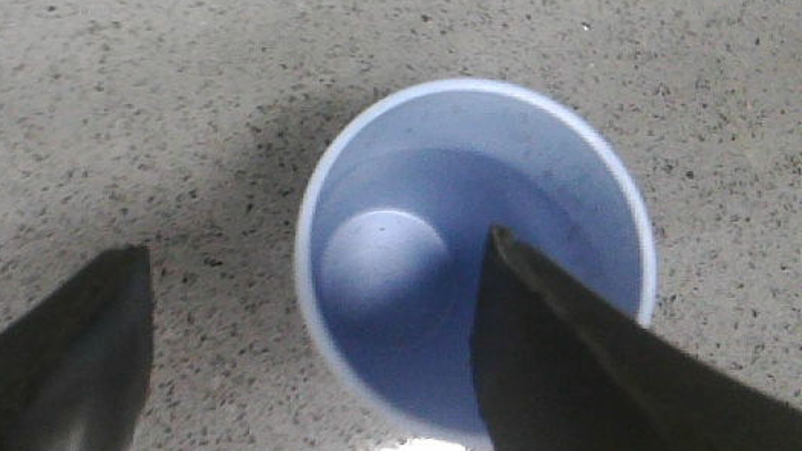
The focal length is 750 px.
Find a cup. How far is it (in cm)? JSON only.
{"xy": [450, 159], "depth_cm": 21.8}
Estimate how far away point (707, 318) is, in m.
0.27
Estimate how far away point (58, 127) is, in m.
0.27
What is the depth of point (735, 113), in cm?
29.1
